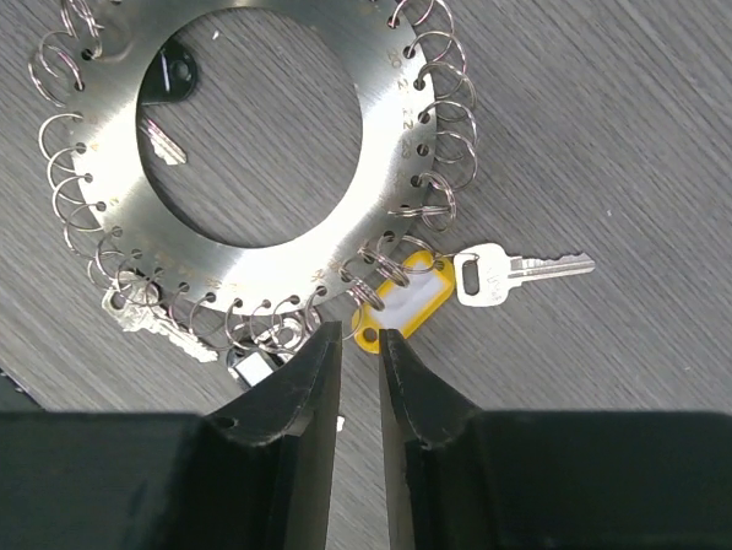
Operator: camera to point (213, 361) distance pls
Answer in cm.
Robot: About 20.2 cm
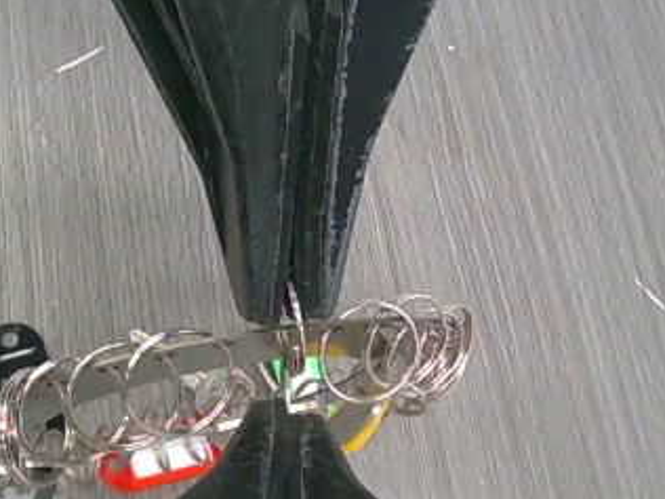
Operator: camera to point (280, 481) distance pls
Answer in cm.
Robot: About 10.4 cm
